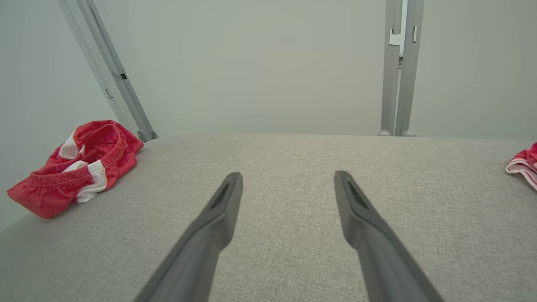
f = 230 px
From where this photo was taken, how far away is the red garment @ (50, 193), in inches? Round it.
13 inches
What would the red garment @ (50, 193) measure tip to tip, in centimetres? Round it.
20 centimetres
